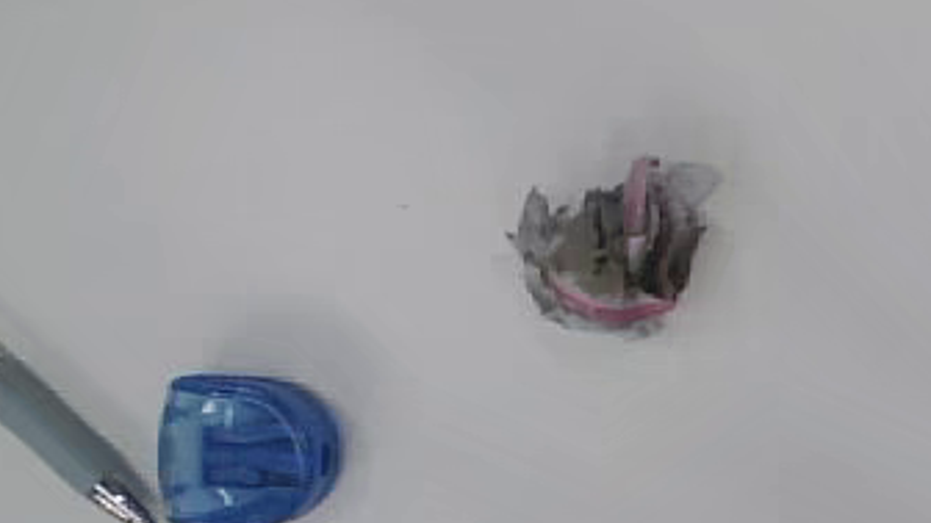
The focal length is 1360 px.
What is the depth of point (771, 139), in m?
0.30
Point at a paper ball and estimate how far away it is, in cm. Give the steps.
Location: (616, 247)
Endpoints: (517, 229), (696, 253)
Apparent size = √((696 − 517)² + (253 − 229)²) = 181 px
True size ≈ 3.9 cm
Depth = focal length × true size ÷ apparent size = 1360 × 3.9 ÷ 181 = 29.3 cm
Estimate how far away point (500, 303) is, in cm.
31.7
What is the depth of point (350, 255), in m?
0.32
